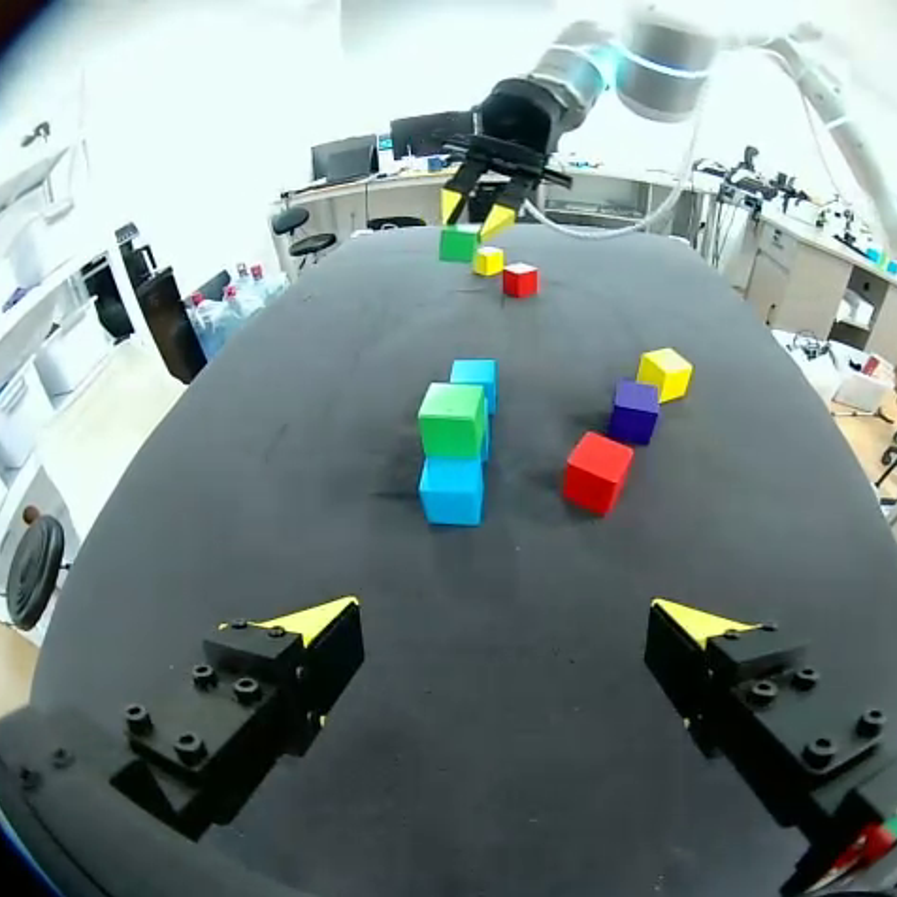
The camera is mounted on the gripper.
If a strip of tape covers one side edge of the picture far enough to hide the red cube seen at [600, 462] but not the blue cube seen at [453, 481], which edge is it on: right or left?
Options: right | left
right
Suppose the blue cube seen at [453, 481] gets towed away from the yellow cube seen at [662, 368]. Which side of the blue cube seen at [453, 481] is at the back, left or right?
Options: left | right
right
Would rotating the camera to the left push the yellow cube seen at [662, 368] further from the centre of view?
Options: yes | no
yes
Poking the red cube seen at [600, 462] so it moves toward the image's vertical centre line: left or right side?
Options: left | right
right
